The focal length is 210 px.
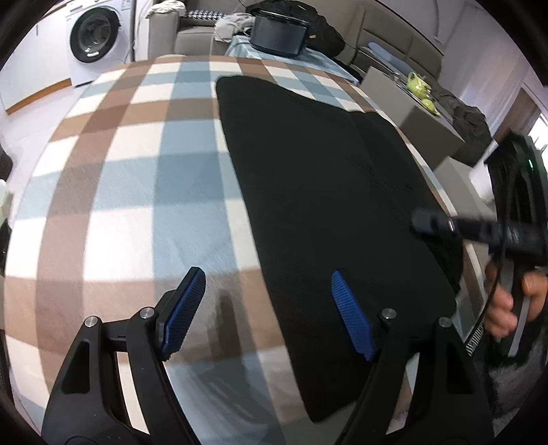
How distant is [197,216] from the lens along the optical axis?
193 mm

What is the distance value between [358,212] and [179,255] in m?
0.20

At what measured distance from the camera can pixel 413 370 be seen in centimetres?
13.9

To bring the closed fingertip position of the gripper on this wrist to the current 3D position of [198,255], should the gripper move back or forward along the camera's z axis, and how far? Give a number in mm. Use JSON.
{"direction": "forward", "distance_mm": 43}

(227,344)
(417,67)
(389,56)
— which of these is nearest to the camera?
(227,344)

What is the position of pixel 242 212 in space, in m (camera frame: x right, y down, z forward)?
(-0.023, -0.004, 0.207)

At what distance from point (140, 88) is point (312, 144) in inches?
13.29

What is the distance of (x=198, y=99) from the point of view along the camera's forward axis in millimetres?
302

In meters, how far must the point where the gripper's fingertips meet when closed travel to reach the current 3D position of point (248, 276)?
0.05

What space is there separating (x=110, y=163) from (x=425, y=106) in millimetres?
1118

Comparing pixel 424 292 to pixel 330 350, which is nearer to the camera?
pixel 330 350

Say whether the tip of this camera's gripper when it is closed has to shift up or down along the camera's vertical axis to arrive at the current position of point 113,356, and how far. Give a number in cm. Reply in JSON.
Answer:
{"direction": "down", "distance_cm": 2.2}

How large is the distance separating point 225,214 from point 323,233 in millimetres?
99

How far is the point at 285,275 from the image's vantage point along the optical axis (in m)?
0.18

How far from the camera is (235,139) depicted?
25.4cm

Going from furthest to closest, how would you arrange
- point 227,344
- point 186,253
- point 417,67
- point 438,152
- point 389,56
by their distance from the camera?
point 417,67 → point 389,56 → point 438,152 → point 186,253 → point 227,344

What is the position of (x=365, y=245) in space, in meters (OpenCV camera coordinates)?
(0.109, 0.031, 0.212)

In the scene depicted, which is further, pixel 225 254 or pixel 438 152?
pixel 438 152

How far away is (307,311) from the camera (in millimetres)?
162

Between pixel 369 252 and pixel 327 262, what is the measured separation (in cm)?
5.7

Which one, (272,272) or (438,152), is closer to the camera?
(272,272)

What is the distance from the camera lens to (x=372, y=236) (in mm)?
220

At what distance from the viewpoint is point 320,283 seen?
0.18 meters

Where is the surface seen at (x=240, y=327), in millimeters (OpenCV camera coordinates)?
(-20, 86, 150)

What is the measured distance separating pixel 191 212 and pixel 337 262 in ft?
0.48

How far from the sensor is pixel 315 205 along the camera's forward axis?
0.732 feet

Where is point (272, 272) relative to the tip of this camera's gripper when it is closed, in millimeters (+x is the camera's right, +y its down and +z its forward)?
(6, 13, 47)
